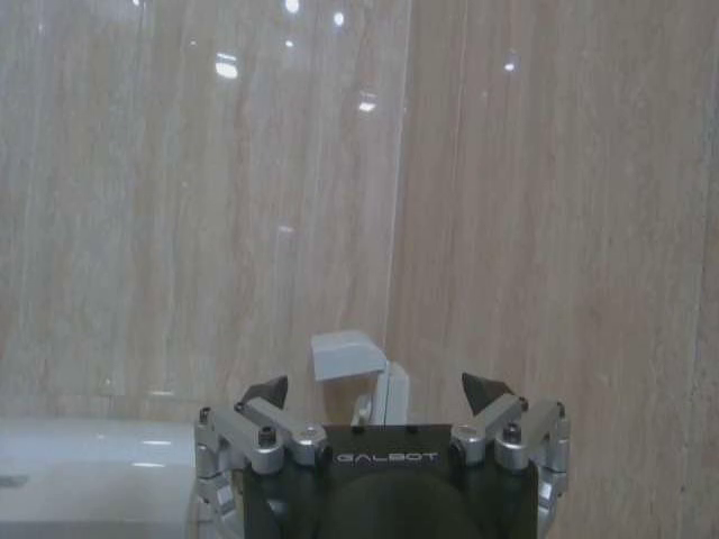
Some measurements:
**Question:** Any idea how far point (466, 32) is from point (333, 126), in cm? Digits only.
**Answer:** 28.6

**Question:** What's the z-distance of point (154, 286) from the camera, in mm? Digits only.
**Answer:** 627

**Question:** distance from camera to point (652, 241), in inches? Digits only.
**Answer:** 9.1

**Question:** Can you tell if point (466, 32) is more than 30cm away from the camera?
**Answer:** Yes

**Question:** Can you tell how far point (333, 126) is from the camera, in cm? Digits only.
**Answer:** 70.6

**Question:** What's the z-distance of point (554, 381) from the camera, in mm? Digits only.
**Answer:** 300

